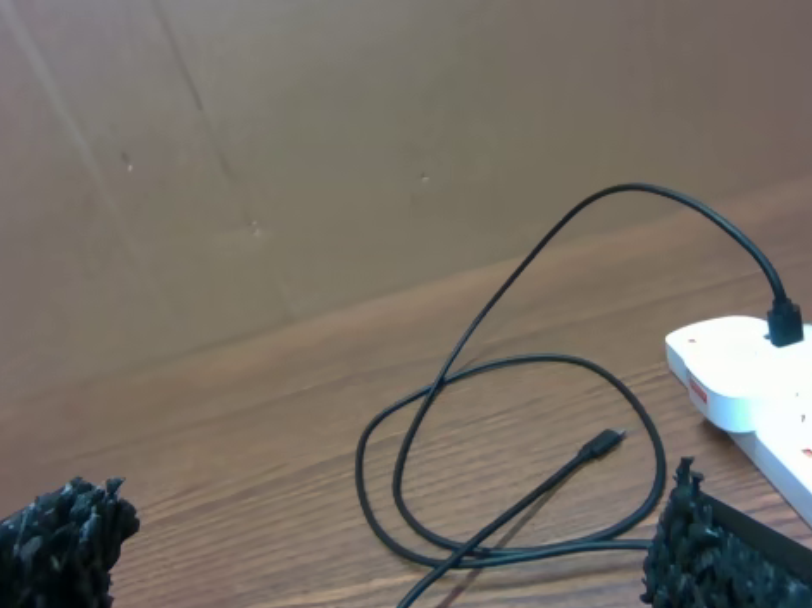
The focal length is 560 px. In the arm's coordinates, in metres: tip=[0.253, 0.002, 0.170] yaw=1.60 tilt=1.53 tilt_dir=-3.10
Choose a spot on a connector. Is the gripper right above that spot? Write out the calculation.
Connector: pixel (785, 316)
Where the gripper would land: below the picture
Gap right in the picture: about 0.169 m
Gap up in the picture: about 0.177 m
Picture right, in the arm's axes = (cos(yaw), sin(yaw)) = (cos(1.60), sin(1.60)) = (-0.029, 1.000)
Picture up, in the arm's axes = (-sin(yaw), cos(yaw)) = (-1.000, -0.029)
Move = gap right * picture right + gap up * picture up = 0.169 * (-0.029, 1.000) + 0.177 * (-1.000, -0.029) = (-0.182, 0.164) m
New position = tip + move = (0.253, 0.002) + (-0.182, 0.164) = (0.071, 0.166) m
Length of the move = sqrt((-0.182)^2 + 0.164^2) = 0.245 m
Lined up (within 0.02 m)? 0.245 >= 0.02, so no
